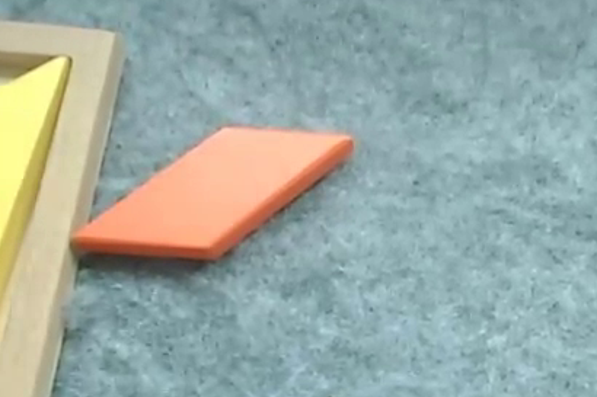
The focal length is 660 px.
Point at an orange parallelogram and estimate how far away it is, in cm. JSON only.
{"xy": [213, 186], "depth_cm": 16.8}
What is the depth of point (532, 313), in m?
0.17
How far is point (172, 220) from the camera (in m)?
0.17
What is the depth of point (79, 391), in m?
0.16
